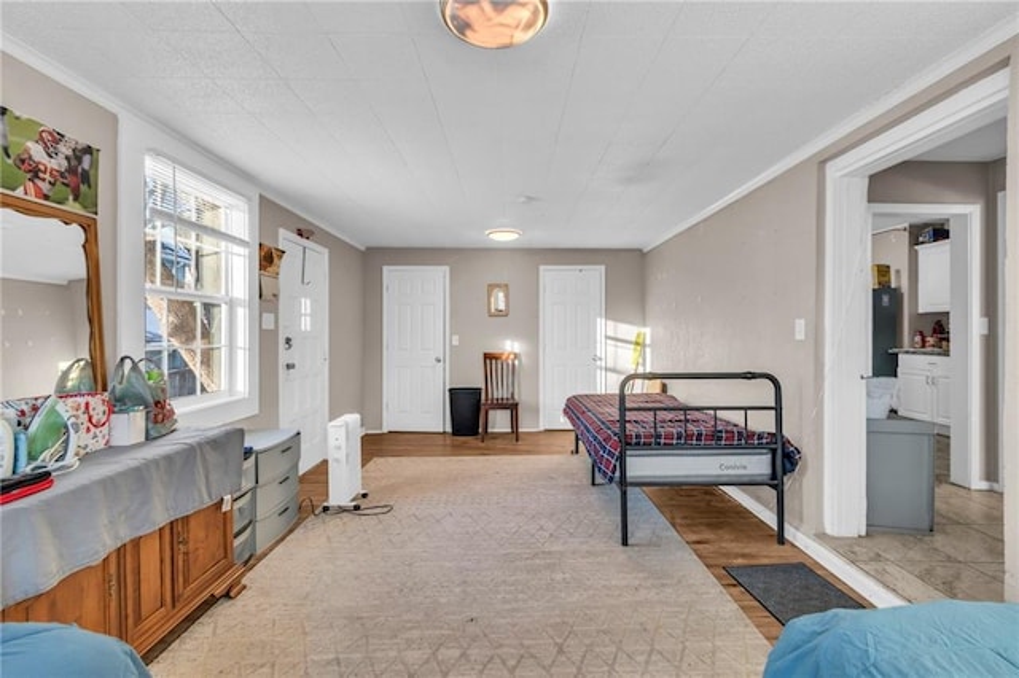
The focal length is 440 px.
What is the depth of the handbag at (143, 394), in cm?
189.8
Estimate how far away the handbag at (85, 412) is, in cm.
172.0
